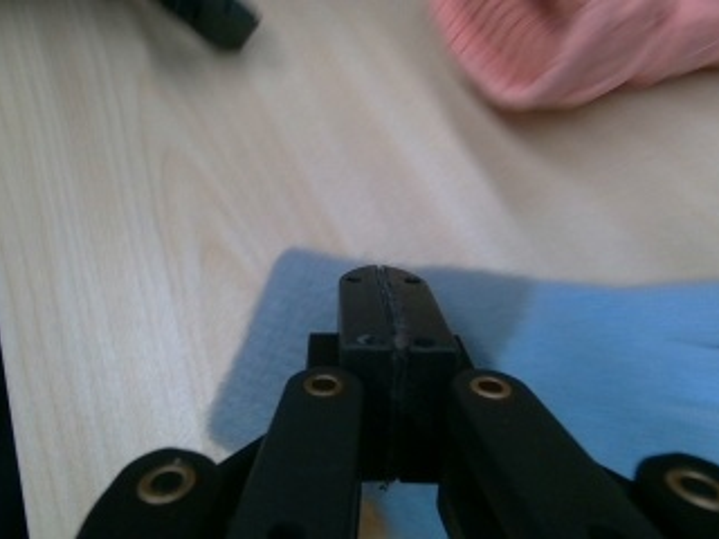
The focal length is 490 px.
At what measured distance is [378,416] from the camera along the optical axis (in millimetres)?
79

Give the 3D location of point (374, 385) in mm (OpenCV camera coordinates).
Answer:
(2, 18, 78)

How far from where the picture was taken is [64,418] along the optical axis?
0.429ft

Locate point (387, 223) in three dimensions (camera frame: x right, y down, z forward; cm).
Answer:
(0.8, -1.4, 14.7)

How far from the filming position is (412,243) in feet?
0.47

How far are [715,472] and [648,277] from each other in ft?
0.28

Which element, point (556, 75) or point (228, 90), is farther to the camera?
point (228, 90)

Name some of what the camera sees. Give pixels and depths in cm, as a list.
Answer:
- pale wooden table [133,203]: 15.8 cm
- light blue knitted glove [583,346]: 11.9 cm

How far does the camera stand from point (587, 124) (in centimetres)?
15.5

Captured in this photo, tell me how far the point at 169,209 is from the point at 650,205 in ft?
0.47

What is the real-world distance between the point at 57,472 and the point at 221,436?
46 mm

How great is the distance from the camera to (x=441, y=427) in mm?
79

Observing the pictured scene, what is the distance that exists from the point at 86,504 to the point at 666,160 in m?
0.19

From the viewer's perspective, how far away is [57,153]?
0.556 feet

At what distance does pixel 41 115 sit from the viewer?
0.584ft

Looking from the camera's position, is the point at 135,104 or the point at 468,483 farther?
the point at 135,104

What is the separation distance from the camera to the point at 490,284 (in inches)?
5.16
